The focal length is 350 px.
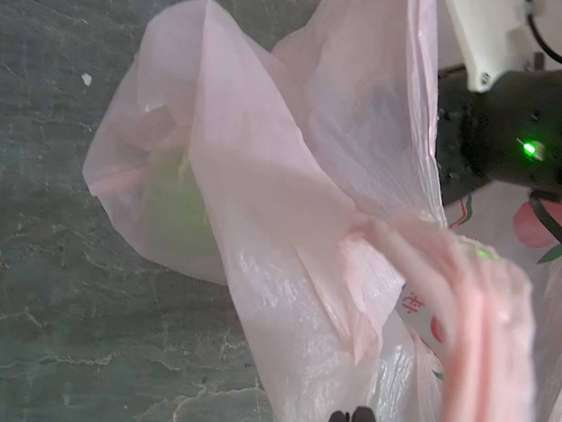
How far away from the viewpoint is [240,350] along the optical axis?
0.258 meters

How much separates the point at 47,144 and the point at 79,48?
0.294 feet

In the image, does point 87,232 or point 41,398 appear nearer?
point 41,398

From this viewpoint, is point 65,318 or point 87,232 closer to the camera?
point 65,318

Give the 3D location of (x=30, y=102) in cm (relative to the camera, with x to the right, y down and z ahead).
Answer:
(-17.3, -7.1, 29.9)

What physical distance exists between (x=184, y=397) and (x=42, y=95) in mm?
230

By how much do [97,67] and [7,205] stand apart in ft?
0.413

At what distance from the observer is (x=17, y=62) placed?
31.0cm

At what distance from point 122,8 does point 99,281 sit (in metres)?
0.237

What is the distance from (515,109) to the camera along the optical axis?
152 millimetres

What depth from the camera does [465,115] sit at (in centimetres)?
17.3

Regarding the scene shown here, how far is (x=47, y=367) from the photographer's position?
230 mm

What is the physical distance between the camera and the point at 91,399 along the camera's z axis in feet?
0.745

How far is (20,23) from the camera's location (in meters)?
0.325

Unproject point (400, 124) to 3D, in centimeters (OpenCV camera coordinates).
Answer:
(5.4, -3.6, 15.2)

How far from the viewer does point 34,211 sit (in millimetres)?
267

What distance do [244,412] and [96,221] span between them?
0.159 metres

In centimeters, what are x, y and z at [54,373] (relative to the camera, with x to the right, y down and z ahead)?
(-12.7, 8.9, 22.9)

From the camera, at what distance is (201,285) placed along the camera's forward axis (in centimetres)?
27.1

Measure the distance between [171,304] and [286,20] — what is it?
324 millimetres
